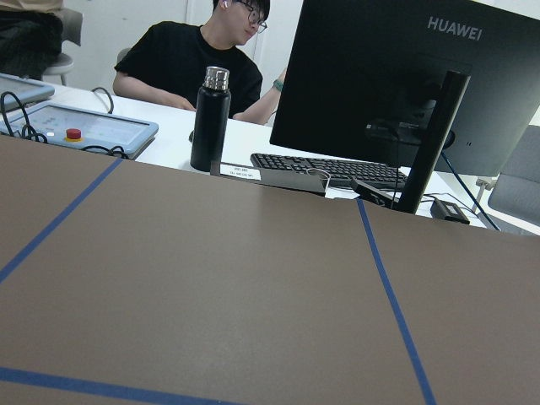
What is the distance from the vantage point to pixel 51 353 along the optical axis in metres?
0.304

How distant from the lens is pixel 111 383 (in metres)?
0.293

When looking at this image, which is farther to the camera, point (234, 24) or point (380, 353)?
point (234, 24)

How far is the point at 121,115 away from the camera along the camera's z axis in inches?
43.77

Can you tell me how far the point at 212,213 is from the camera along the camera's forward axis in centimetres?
53.5

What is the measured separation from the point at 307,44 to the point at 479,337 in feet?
1.629

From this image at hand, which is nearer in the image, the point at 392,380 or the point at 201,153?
the point at 392,380

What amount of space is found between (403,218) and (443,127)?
176 mm

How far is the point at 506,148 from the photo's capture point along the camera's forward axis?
0.819 metres

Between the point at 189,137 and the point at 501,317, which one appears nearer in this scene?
the point at 501,317

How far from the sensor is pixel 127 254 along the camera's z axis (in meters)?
0.425

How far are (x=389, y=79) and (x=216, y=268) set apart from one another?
0.475 m

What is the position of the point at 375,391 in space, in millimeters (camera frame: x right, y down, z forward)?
(91, 165, 335)

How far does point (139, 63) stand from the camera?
140.2 centimetres

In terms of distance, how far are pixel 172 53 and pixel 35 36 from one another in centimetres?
53.6

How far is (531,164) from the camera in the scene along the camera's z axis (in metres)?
1.769

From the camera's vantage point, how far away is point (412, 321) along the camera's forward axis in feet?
1.394

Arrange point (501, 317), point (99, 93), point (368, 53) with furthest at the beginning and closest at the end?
point (99, 93)
point (368, 53)
point (501, 317)

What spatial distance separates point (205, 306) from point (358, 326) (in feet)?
0.515

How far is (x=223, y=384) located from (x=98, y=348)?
4.15 inches

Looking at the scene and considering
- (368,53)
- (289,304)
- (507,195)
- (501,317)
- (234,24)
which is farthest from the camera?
(507,195)

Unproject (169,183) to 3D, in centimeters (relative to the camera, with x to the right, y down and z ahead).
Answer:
(-15.2, -2.7, 58.8)

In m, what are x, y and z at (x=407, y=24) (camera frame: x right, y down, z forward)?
(0.230, -0.295, 0.649)
